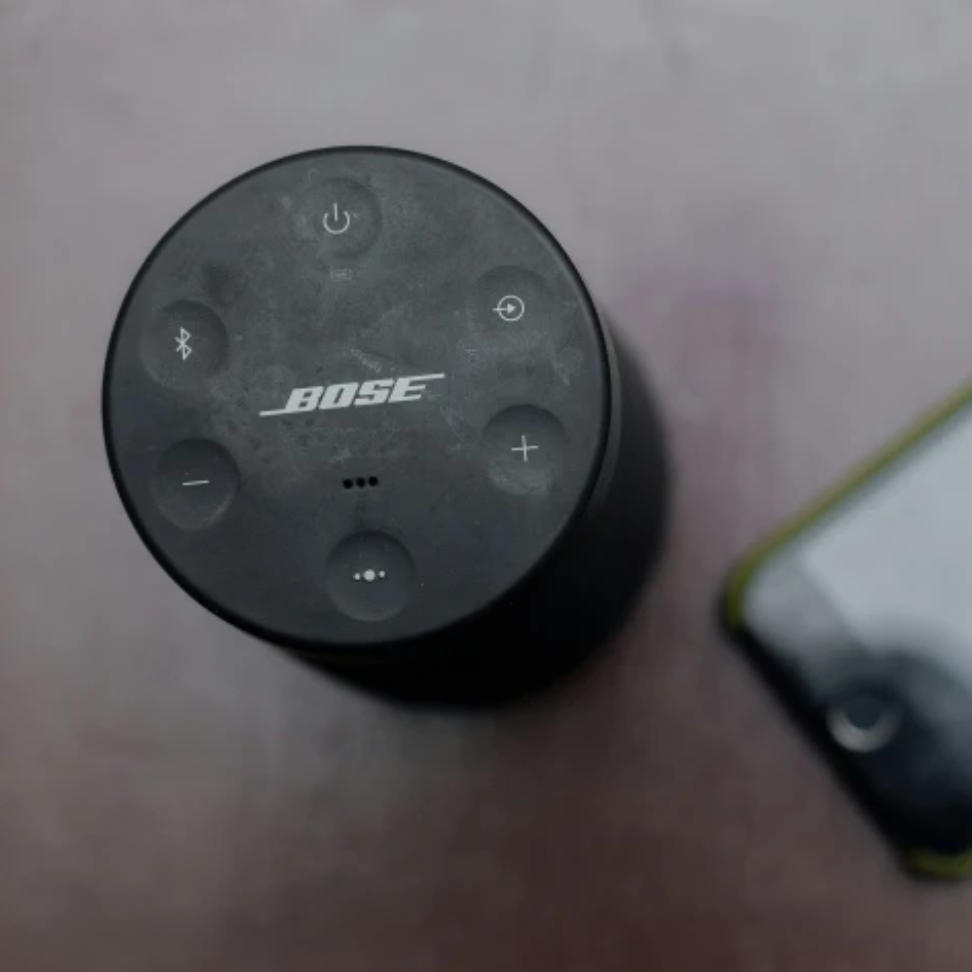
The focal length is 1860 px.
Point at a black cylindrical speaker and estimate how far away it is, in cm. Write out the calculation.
Pixel: (387, 428)
Edges: (169, 235), (613, 629)
Apparent size = √((613 − 169)² + (629 − 235)²) = 594 px
Actual size ≈ 8.5 cm
Depth = focal length × actual size / apparent size = 1860 × 8.5 / 594 = 26.6 cm
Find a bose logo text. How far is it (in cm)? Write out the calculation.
Pixel: (354, 395)
Edges: (259, 412), (444, 377)
Apparent size = √((444 − 259)² + (412 − 377)²) = 188 px
Actual size ≈ 2.7 cm
Depth = focal length × actual size / apparent size = 1860 × 2.7 / 188 = 26.7 cm
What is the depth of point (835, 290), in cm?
33.1
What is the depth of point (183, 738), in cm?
32.1
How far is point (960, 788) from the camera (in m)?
0.327
